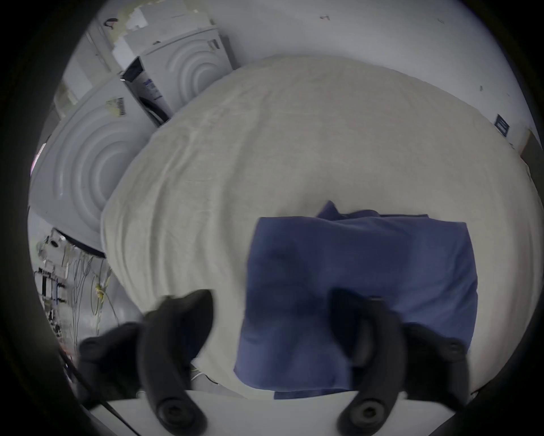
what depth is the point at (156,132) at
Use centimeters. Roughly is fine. From the lens, the point at (156,132) is about 42 centimeters away.
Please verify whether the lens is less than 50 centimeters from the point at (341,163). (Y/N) Y
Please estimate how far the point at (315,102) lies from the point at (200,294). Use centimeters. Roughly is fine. The actual distance between the point at (315,102) and the point at (200,294) is close to 38 centimeters.
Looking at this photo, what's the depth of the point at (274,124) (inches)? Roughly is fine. The point at (274,124) appears at a camera distance of 11 inches.
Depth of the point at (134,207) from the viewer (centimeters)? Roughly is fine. The point at (134,207) lies at roughly 27 centimeters from the camera.
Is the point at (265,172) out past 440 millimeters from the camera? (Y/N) N
